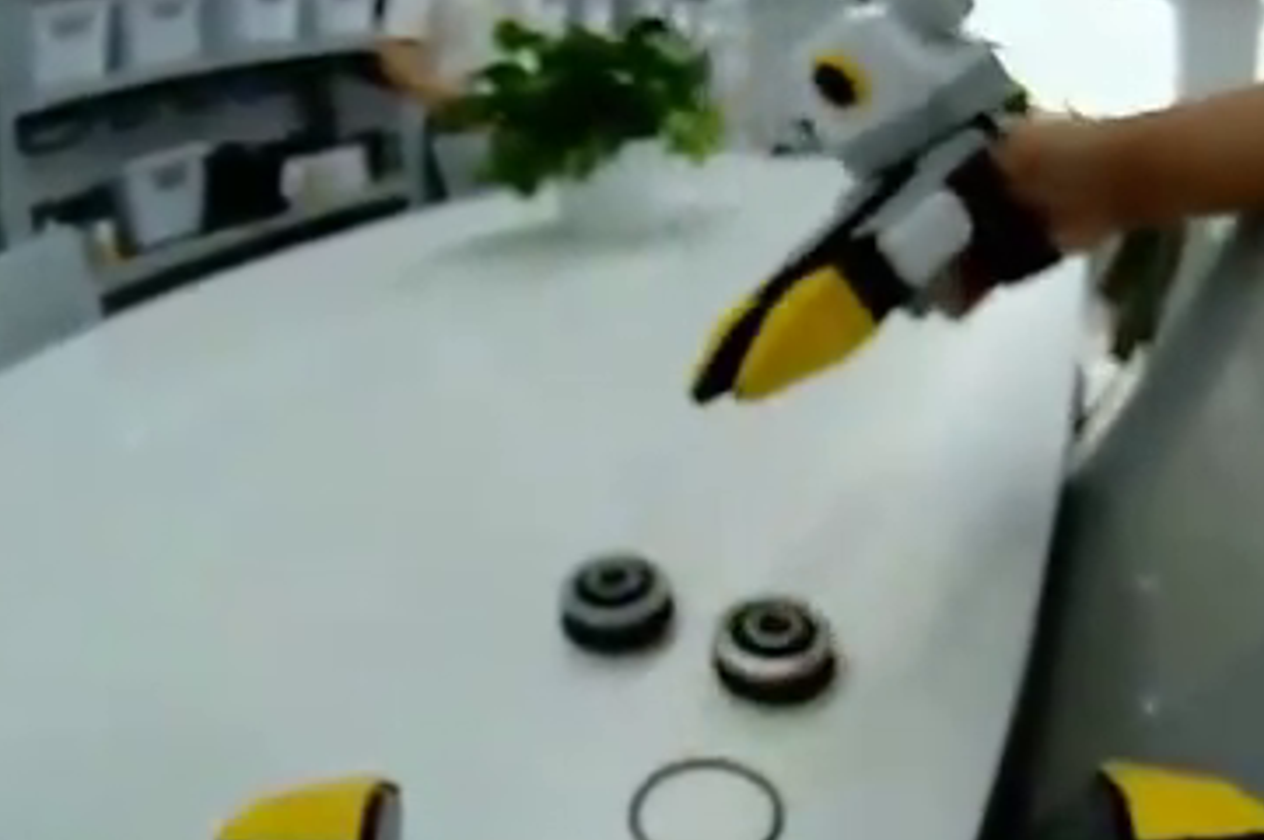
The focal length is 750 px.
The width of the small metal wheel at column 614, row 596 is 4.1 centimetres.
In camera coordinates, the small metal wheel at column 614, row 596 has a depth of 26.5 centimetres.
